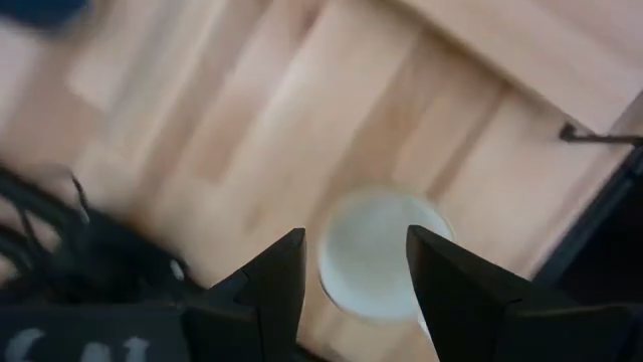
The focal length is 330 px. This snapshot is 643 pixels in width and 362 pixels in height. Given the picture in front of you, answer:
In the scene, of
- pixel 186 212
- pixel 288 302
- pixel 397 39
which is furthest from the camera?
pixel 186 212

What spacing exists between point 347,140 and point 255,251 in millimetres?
151

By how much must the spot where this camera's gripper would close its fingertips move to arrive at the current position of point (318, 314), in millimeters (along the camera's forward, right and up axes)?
(249, -16, -124)

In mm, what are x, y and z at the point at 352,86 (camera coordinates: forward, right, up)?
(312, 26, 93)

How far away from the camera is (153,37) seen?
0.30 metres

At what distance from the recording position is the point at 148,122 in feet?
1.05

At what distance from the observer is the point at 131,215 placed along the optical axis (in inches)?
13.28

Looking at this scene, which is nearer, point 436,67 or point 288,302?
point 288,302

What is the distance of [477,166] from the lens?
0.33m

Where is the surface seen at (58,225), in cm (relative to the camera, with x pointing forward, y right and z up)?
(32.2, -26.6, -4.1)

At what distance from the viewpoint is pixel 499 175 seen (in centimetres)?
32.7

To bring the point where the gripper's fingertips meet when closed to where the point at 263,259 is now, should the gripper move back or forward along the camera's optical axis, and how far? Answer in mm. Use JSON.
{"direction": "back", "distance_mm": 30}

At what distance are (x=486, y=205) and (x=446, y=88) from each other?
0.411 feet

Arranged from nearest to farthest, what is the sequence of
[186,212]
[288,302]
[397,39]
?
[288,302]
[397,39]
[186,212]

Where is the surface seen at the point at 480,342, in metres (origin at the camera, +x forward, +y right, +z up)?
(0.064, 0.031, -0.031)

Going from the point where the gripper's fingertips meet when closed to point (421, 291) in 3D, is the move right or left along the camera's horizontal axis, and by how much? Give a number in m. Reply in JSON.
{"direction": "right", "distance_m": 0.017}

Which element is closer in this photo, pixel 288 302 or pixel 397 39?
pixel 288 302

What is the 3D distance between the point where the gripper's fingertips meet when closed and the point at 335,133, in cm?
22.2

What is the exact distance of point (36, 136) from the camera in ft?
1.06

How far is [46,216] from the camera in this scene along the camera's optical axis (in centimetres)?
32.0

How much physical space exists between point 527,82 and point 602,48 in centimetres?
6.3

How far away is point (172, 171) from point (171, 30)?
13.4 centimetres

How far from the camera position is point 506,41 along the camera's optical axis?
26.4cm

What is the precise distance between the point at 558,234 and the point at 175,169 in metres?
0.40

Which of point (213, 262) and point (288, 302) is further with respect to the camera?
point (213, 262)

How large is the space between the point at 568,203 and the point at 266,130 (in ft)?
1.03

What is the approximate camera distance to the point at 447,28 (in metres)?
0.27
